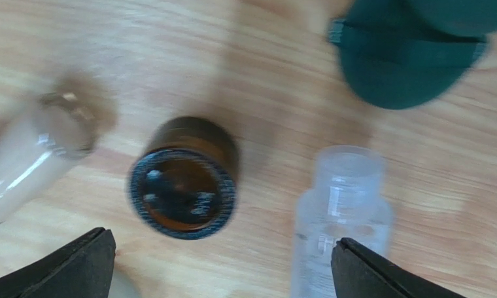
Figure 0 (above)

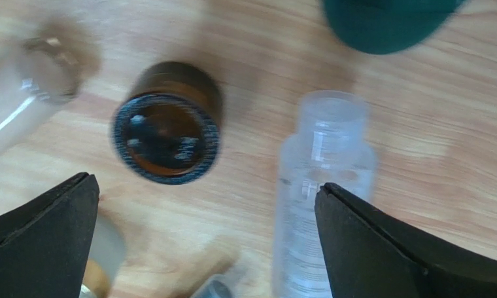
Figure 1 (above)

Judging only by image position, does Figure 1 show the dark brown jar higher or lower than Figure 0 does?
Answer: higher
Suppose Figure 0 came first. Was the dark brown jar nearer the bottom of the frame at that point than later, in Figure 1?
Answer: yes
